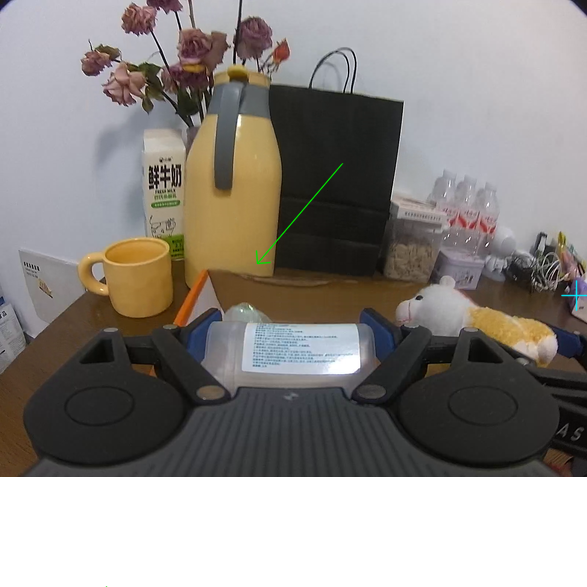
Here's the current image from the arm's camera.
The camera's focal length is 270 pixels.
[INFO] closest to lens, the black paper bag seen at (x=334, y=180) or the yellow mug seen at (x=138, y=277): The yellow mug
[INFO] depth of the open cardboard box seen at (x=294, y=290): 32 cm
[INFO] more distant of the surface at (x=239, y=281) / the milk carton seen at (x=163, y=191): The milk carton seen at (x=163, y=191)
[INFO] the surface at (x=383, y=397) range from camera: 6 cm
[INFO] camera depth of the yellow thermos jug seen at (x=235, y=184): 32 cm
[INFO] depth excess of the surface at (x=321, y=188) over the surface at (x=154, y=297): 15 cm
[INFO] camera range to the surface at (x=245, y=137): 31 cm
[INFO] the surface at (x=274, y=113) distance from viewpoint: 43 cm
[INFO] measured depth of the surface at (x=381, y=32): 44 cm
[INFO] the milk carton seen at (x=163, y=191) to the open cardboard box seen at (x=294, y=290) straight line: 27 cm
